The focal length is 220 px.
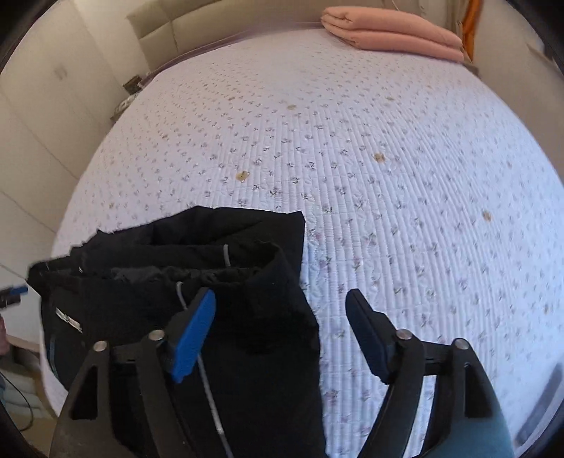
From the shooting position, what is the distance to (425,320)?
0.621 ft

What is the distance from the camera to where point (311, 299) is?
9.02 inches

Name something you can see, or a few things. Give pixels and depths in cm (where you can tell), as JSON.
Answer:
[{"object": "folded pink blanket", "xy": [391, 32]}, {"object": "bed", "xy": [387, 158], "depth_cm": 29.3}]

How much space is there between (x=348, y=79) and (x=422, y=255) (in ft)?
1.575

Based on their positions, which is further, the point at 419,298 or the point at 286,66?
the point at 286,66

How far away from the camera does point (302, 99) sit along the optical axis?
0.409 m

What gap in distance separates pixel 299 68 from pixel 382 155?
45.3cm

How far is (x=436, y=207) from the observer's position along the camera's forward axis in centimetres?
24.2

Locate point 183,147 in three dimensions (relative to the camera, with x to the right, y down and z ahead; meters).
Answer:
(-0.208, -0.192, 0.409)

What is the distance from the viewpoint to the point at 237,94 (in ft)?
1.592

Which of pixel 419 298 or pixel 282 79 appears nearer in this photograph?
pixel 419 298

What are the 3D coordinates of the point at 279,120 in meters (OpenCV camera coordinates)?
(-0.001, -0.225, 0.382)

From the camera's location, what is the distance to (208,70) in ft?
2.245

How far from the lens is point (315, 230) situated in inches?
10.41

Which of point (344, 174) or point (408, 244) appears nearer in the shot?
point (408, 244)

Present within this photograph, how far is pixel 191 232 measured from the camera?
9.96 inches

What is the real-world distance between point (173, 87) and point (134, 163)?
0.518 m

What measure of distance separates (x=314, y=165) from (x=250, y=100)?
290mm
